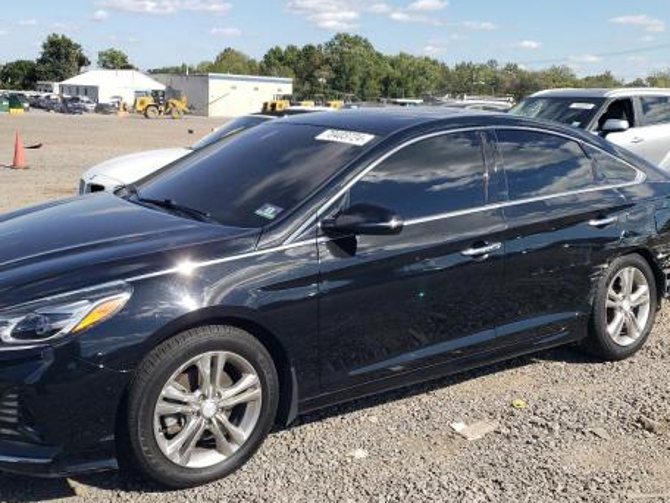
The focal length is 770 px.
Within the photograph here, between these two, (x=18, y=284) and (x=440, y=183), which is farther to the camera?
(x=440, y=183)

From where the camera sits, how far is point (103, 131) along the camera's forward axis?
35441 millimetres

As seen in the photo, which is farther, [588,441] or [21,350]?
[588,441]

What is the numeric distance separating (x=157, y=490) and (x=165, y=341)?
28.5 inches

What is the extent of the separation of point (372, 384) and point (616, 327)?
210 cm

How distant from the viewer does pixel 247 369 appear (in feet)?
11.5

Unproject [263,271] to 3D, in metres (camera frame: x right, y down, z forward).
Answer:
(-0.33, 0.09, 3.52)

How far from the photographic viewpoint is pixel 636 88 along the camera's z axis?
11.0 m

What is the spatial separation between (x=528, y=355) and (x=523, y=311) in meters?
0.93

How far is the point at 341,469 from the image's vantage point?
3672mm

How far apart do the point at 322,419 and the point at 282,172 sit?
1380mm

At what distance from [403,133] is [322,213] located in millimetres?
784

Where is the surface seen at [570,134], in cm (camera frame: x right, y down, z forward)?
(151, -75, 508)

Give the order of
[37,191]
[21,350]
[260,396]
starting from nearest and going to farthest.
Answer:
[21,350] → [260,396] → [37,191]

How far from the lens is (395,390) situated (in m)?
4.68

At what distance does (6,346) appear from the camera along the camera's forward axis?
9.91 feet

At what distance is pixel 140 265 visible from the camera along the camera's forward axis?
3334 mm

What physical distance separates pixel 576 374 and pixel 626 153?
1.58 m

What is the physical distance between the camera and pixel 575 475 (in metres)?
3.75

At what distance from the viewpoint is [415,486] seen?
3555 mm

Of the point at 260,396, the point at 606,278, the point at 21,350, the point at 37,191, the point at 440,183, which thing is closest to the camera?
the point at 21,350

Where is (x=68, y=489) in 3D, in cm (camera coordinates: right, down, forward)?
(-121, 108, 337)

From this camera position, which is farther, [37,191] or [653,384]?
[37,191]
